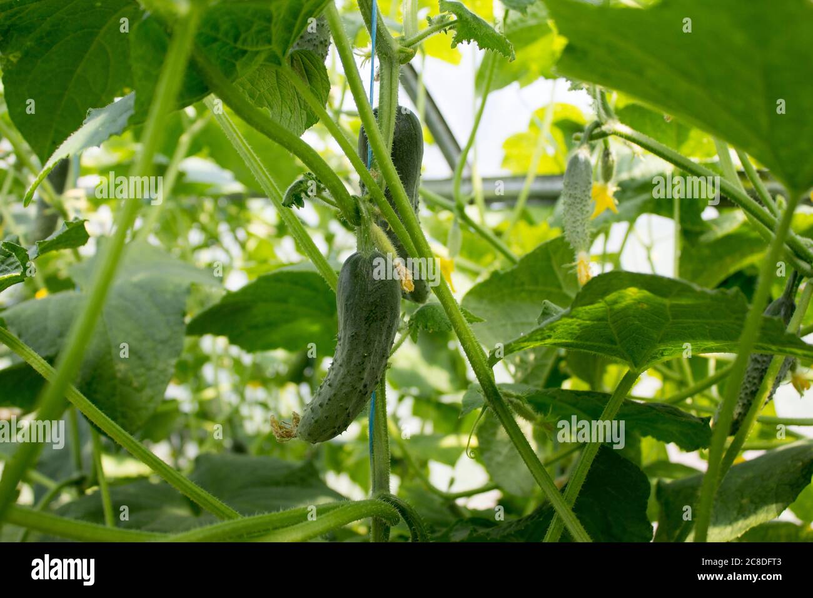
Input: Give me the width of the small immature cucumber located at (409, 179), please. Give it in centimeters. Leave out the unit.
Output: 2.8
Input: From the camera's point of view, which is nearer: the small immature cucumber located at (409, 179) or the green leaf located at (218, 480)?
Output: small immature cucumber
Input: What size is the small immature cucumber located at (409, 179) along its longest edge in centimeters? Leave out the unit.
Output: 9.6
